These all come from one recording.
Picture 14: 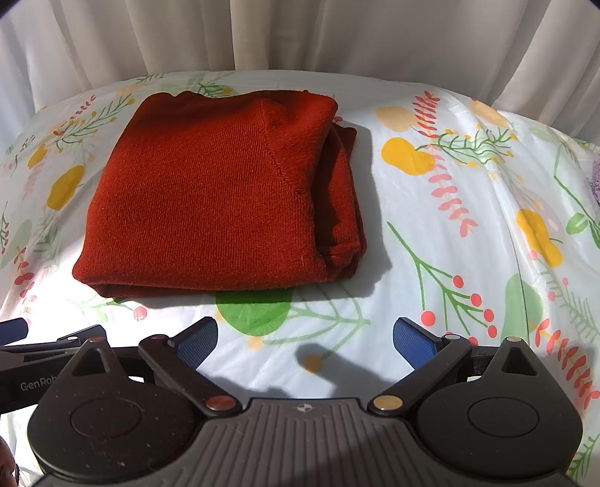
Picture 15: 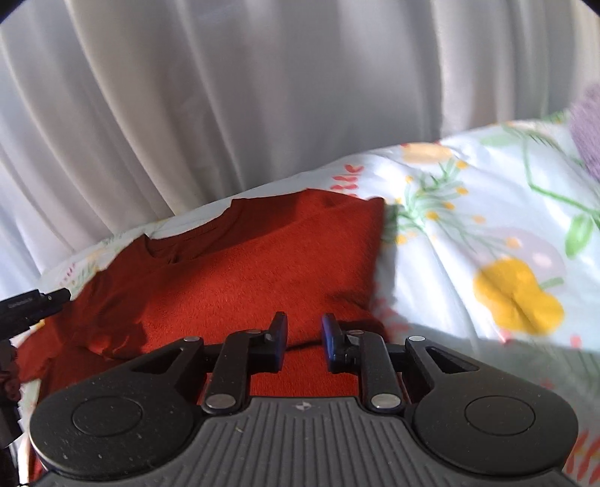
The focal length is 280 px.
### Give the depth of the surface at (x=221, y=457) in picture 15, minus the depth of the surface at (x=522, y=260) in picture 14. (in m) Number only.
-0.181

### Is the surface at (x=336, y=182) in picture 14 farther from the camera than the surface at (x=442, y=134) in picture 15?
nope

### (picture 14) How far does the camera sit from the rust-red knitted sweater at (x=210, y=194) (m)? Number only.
0.203

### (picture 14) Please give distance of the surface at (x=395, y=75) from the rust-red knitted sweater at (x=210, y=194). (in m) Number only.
0.426

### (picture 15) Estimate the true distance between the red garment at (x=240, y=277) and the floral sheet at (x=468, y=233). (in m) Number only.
0.201

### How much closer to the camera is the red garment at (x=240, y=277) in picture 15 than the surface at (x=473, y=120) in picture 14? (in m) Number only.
0.083

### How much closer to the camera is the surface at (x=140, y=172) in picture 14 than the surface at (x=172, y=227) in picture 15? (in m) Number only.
0.190

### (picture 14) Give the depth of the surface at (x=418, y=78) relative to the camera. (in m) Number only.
0.423

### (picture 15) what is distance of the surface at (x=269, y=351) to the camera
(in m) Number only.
0.089

